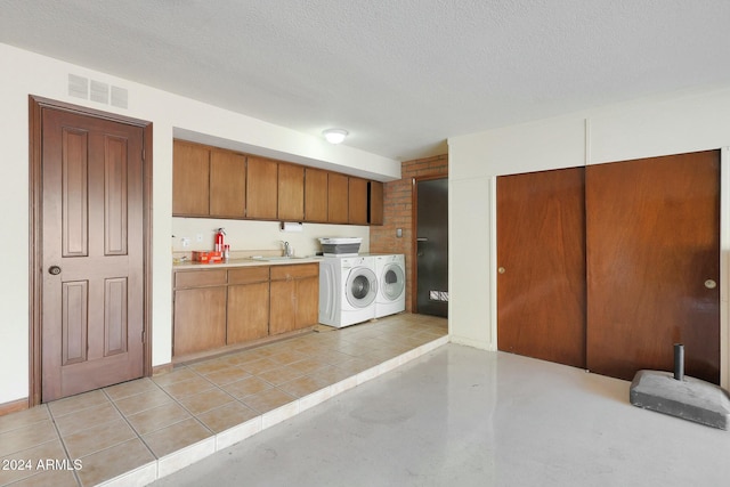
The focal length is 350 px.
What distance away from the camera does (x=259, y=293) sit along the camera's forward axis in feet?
12.4

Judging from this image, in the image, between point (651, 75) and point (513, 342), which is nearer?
point (651, 75)

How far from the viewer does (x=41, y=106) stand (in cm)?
245

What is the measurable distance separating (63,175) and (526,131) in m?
4.00

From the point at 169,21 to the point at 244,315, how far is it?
2.60m

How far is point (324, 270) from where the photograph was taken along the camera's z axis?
4.53m

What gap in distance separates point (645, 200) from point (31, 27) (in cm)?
452

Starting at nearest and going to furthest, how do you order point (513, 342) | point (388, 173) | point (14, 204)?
point (14, 204)
point (513, 342)
point (388, 173)

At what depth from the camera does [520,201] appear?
12.1ft

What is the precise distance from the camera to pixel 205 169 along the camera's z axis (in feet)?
11.9

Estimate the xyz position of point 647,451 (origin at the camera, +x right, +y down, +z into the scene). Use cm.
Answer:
(164, 121, 206)

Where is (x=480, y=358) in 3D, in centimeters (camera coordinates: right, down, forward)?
(119, 119, 364)

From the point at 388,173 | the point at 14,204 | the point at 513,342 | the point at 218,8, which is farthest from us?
the point at 388,173

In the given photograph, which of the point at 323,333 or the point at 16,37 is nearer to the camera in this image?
the point at 16,37

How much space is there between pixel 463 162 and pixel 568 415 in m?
2.67

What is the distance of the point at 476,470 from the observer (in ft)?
6.19

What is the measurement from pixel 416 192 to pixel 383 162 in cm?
68

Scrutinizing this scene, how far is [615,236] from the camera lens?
314cm

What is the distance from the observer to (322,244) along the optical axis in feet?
16.1

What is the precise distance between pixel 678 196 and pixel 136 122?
442cm

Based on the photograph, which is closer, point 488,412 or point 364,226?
point 488,412

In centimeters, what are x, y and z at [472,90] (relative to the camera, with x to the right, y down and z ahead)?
(86, -122, 283)

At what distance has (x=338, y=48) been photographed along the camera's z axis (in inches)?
87.2
